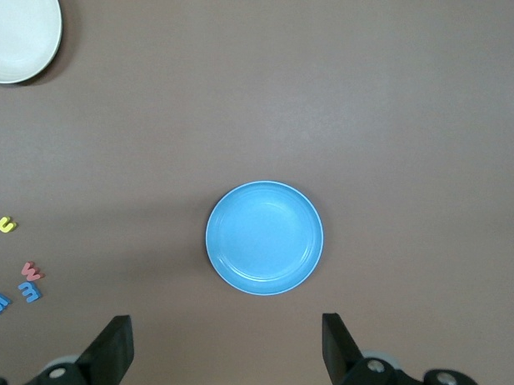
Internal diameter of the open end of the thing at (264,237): 185 mm
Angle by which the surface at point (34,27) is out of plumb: 87 degrees
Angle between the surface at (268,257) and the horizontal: 2 degrees
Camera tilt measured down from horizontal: 84 degrees
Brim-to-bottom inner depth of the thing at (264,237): 16 mm
